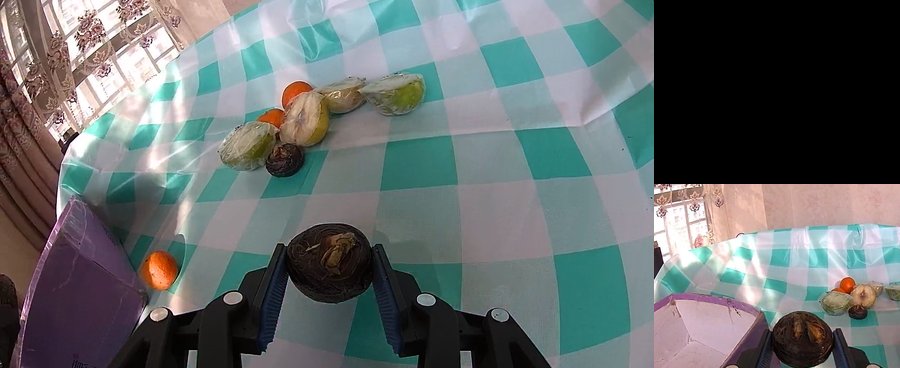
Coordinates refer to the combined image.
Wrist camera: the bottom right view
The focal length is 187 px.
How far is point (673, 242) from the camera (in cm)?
97.4
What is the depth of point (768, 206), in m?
0.92
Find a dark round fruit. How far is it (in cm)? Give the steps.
Location: (802, 342)
Edges: (772, 339), (833, 339)
Size in pixels = 833 - 772 = 61 px
Physical size ≈ 3.6 cm
Depth = focal length * physical size / size in pixels = 187 * 3.6 / 61 = 11.0 cm
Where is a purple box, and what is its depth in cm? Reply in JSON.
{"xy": [661, 361], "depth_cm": 27.6}
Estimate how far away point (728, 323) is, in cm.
27.8
